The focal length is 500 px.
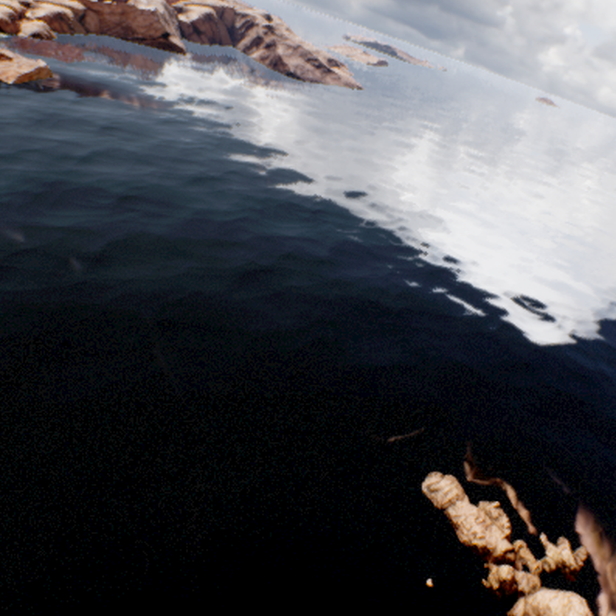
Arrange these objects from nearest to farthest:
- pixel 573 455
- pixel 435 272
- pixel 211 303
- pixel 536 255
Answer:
1. pixel 573 455
2. pixel 211 303
3. pixel 435 272
4. pixel 536 255

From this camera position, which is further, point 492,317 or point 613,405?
point 492,317

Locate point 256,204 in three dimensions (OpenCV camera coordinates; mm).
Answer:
(-5421, -11648, 56078)

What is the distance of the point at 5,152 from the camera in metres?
51.9

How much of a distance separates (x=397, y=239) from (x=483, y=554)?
38.3 metres

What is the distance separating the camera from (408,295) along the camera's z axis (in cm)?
4666

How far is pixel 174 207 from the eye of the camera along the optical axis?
5077cm

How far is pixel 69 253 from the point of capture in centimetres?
4012

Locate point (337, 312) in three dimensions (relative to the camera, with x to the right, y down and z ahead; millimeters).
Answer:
(2612, 321, 41513)

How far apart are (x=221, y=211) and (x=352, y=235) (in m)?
14.3

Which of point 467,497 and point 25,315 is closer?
point 467,497

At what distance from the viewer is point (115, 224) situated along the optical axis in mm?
45420

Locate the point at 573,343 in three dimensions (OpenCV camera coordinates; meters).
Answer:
(26.31, 3.53, 46.20)

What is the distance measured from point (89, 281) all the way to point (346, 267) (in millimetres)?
22095

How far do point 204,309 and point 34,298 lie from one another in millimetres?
10413

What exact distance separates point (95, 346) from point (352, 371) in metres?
16.5

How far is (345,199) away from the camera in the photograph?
64174mm

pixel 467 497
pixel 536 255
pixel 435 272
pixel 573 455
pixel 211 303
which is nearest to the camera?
pixel 467 497

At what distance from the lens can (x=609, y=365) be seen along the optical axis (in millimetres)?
44266

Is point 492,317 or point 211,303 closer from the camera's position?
point 211,303

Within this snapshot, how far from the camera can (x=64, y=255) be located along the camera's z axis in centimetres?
3984

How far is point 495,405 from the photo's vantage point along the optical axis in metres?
35.8

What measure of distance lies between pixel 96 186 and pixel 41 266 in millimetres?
15056
